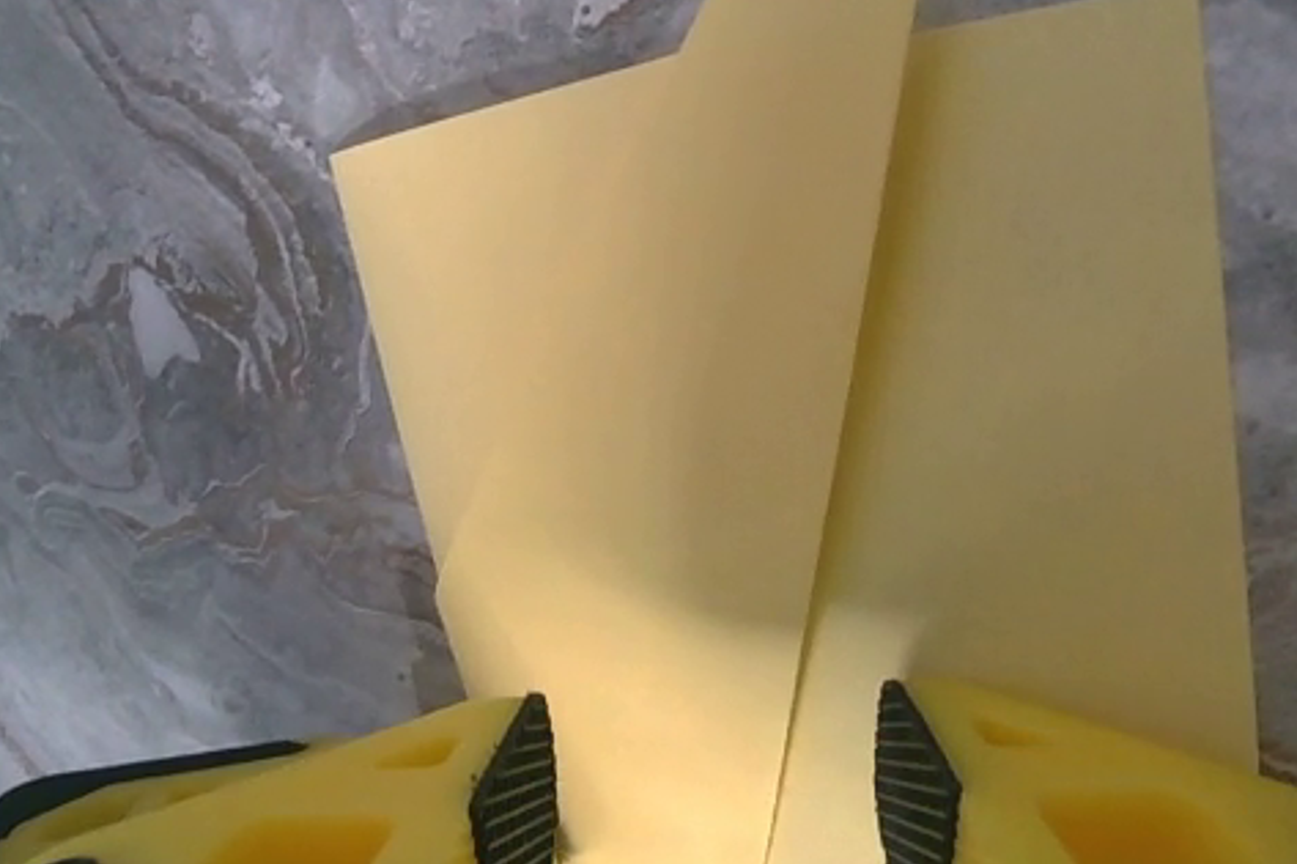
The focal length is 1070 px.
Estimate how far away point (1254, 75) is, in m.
0.065
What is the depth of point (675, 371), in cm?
10.0
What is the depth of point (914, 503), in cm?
8.8
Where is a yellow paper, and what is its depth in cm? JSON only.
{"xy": [1037, 517], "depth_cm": 8.1}
